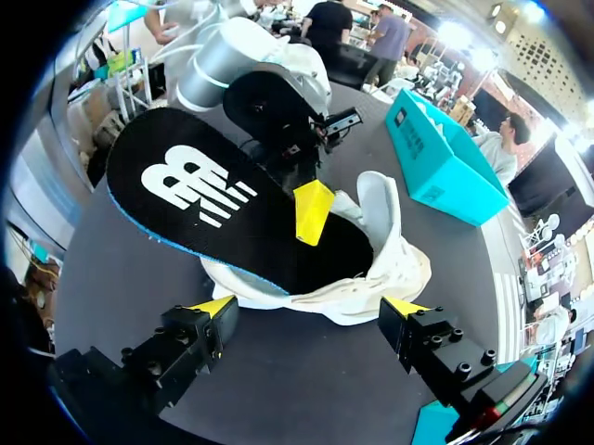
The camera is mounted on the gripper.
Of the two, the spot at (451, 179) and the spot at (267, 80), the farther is the spot at (451, 179).
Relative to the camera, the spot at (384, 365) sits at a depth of 0.204 meters.
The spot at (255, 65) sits 0.114 meters from the camera.
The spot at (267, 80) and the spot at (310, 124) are 0.054 meters apart.
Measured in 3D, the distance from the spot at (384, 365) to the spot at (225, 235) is 0.261 meters.
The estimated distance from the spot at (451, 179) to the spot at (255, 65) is 0.378 meters.
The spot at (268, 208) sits 0.117 meters from the camera.
